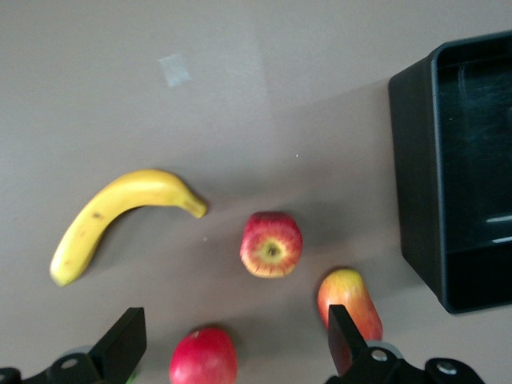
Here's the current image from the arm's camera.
1. Quick one: tapping the yellow banana at (120, 211) to move it farther from the apple at (271, 245). right or left side, as seen in the image?
1. left 2. right
2. right
2. Which of the red pomegranate at (203, 358) or the apple at (271, 245) would a wiper moving upward from the image's bottom border reach sooner?
1. the red pomegranate 2. the apple
1. the red pomegranate
3. In a selfie-style mirrored version of this photo, is the yellow banana at (120, 211) on the left side?
1. no 2. yes
1. no
4. If the elongated red-yellow fruit at (348, 296) and the red pomegranate at (203, 358) swapped places, which one would move leftward in the picture, the red pomegranate at (203, 358) or the elongated red-yellow fruit at (348, 296)?
1. the elongated red-yellow fruit 2. the red pomegranate
1. the elongated red-yellow fruit
5. After swapping the red pomegranate at (203, 358) with the elongated red-yellow fruit at (348, 296), is the elongated red-yellow fruit at (348, 296) on the right or left side of the red pomegranate at (203, 358), as seen by the camera?
1. left 2. right
1. left
